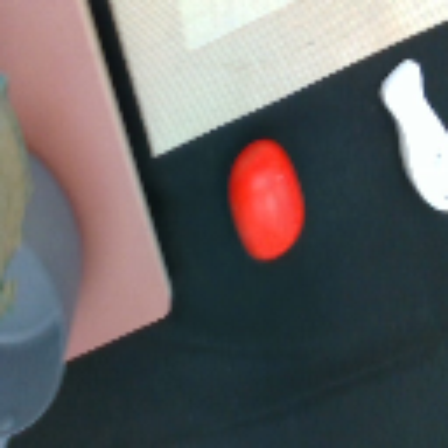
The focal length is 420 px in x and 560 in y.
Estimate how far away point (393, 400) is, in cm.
41.9
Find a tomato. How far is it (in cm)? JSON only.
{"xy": [267, 201], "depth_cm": 31.8}
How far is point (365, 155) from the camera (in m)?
0.337
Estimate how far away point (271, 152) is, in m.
0.317
